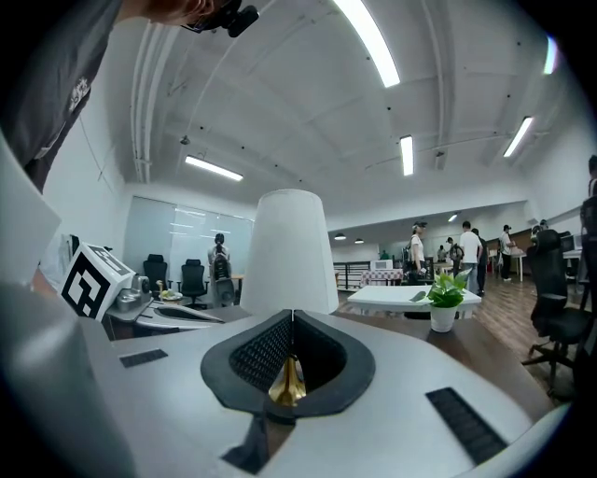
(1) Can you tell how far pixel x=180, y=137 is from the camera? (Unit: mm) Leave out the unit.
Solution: 1978
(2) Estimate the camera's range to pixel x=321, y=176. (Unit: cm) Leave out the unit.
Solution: 414.9
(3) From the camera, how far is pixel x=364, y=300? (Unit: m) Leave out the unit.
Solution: 0.945
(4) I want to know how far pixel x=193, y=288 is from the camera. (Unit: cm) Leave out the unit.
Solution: 253.8
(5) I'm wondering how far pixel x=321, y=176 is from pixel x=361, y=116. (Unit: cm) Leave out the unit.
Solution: 221.5
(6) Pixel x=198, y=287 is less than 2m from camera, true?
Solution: no
